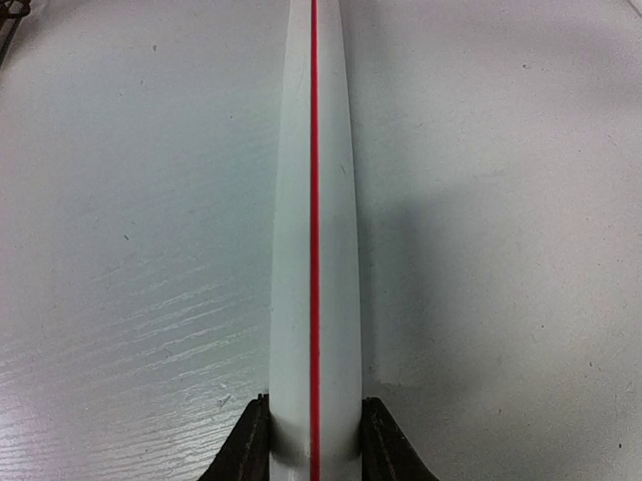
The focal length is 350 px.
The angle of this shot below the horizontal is 70 degrees.
